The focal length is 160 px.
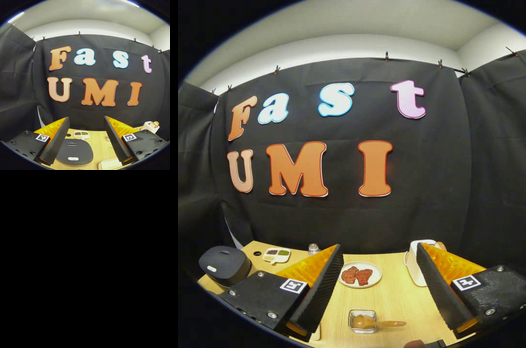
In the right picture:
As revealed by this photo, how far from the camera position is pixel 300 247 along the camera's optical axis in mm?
779

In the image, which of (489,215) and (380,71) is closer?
(489,215)

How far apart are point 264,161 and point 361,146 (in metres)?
0.549

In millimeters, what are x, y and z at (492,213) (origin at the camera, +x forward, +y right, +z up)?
(485, 662, -216)

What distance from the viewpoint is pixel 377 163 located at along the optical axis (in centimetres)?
70.2

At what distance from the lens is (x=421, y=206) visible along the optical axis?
692 millimetres

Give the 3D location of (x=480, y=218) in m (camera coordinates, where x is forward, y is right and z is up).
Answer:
(0.551, 0.643, -0.262)

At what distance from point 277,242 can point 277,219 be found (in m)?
0.185

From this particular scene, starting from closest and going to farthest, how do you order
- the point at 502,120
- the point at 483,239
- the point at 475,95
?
the point at 502,120, the point at 483,239, the point at 475,95

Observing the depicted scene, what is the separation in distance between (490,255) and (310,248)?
0.858m

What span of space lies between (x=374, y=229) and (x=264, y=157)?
0.738 metres

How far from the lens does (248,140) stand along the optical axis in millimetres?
766

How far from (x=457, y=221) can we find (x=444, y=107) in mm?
732

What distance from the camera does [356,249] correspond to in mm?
740

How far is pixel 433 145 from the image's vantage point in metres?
0.673

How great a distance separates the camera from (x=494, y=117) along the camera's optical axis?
0.479m

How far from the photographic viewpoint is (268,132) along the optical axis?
2.459ft

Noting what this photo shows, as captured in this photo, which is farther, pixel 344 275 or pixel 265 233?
pixel 265 233

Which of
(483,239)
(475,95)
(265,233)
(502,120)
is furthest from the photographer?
(265,233)

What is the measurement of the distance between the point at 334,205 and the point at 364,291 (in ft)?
1.528

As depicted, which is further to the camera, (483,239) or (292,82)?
(292,82)

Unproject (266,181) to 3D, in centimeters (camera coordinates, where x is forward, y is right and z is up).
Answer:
(76.9, -48.0, -4.0)

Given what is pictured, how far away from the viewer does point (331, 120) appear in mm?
711
